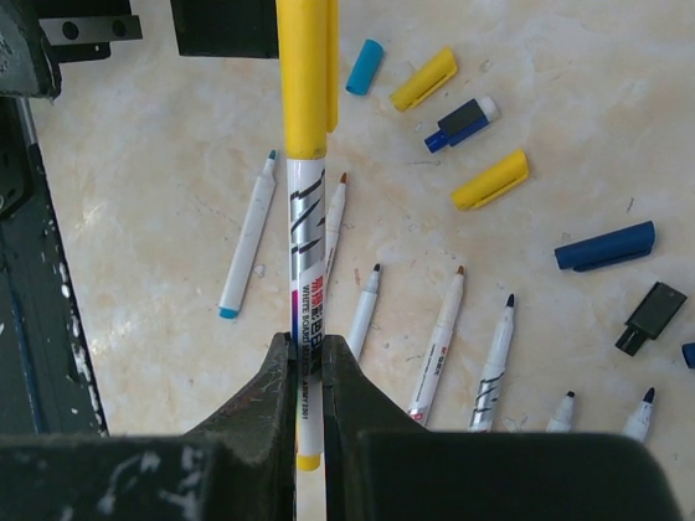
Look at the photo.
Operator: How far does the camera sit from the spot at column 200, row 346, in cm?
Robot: around 32.1 cm
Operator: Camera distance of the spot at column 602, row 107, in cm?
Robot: around 24.4 cm
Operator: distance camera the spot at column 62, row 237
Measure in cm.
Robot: around 39.5 cm
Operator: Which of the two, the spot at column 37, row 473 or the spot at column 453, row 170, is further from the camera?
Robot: the spot at column 453, row 170
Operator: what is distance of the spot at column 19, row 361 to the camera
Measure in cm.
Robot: around 38.5 cm
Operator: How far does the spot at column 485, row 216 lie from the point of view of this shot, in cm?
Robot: around 25.9 cm
